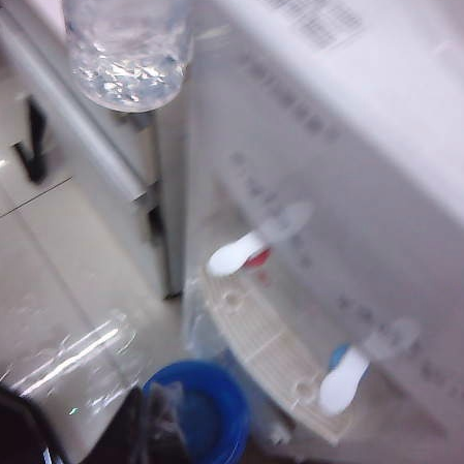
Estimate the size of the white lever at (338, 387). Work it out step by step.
Physical size ≈ 4.7 cm
Edge pixels: (326, 413), (357, 350)
Apparent size = √((357 − 326)² + (413 − 350)²) = 70 px
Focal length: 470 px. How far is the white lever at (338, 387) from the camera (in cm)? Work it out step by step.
Distance from the camera = focal length × physical size ÷ apparent size = 470 × 4.7 ÷ 70 = 31.6 cm
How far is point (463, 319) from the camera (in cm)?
20.3
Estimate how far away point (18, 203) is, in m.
1.249
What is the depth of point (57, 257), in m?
1.181
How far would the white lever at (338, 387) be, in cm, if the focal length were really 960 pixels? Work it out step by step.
Distance from the camera = focal length × physical size ÷ apparent size = 960 × 4.7 ÷ 70 = 64.5 cm
